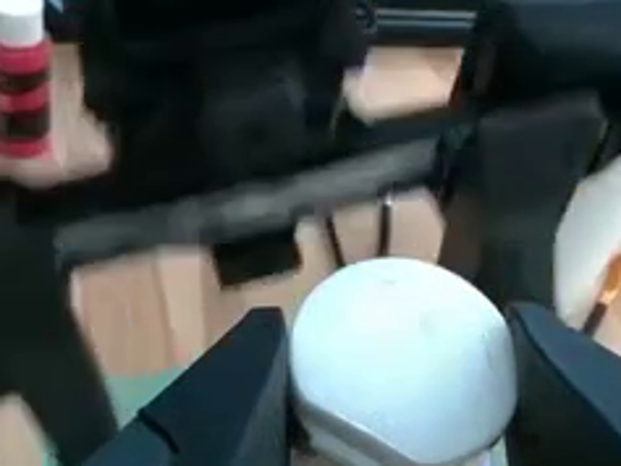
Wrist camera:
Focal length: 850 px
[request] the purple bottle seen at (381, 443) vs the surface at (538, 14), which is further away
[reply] the surface at (538, 14)
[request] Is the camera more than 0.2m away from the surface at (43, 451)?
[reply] yes
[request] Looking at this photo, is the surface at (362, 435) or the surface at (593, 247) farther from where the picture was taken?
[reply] the surface at (593, 247)
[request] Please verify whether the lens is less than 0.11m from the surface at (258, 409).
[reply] yes
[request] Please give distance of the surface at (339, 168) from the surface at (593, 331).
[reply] 0.354m
